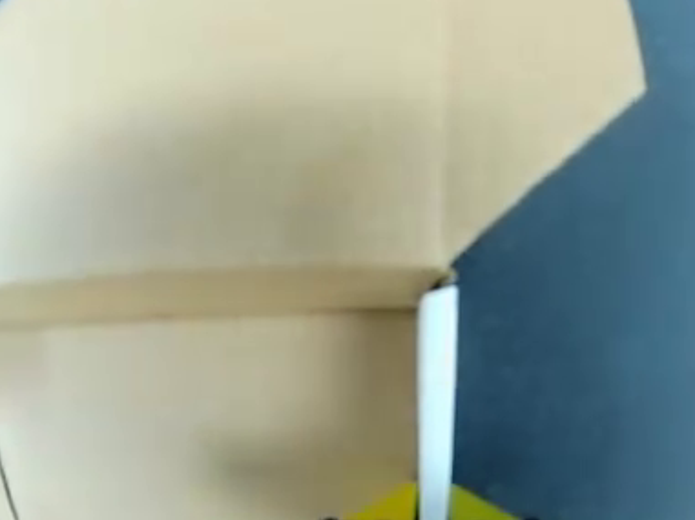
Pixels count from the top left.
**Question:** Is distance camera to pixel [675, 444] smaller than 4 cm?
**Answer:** No

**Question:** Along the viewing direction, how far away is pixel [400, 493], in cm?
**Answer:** 7.8 cm

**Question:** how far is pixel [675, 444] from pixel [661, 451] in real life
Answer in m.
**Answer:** 0.008 m

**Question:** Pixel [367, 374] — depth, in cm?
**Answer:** 9.8 cm

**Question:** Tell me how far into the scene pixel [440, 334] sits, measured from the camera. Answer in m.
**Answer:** 0.064 m

